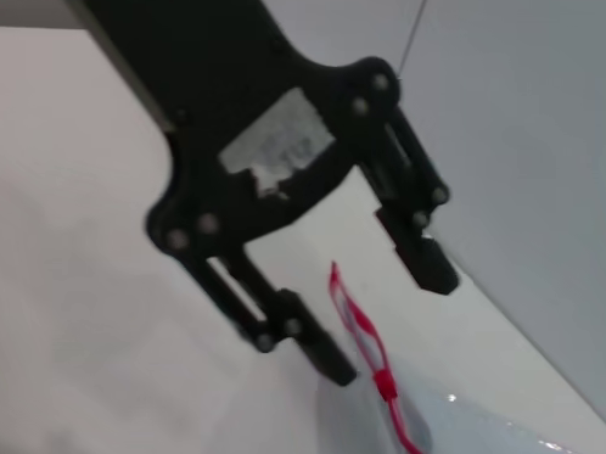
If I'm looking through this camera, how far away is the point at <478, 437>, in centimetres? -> approximately 44 centimetres
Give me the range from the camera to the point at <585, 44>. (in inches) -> approximately 18 inches
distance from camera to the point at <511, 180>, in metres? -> approximately 0.51 metres
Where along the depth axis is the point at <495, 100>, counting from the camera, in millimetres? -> approximately 513 millimetres
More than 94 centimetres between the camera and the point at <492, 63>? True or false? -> false
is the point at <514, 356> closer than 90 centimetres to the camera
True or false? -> true
